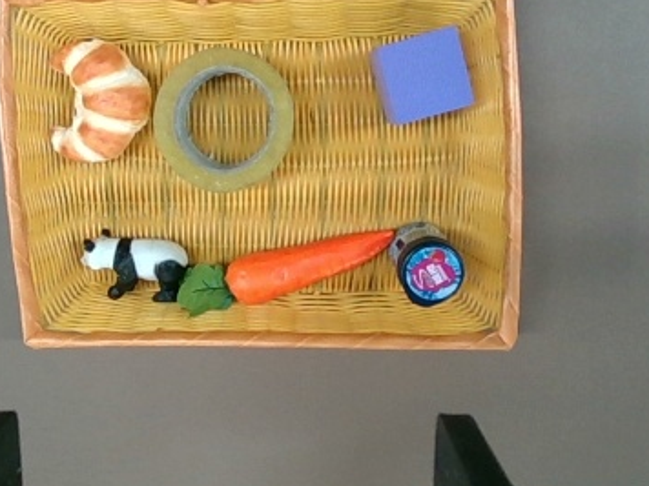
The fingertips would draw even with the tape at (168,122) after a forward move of 39.6 centimetres.
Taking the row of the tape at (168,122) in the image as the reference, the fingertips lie below it.
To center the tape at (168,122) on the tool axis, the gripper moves 7.1 centimetres to the left and 8.0 centimetres up.
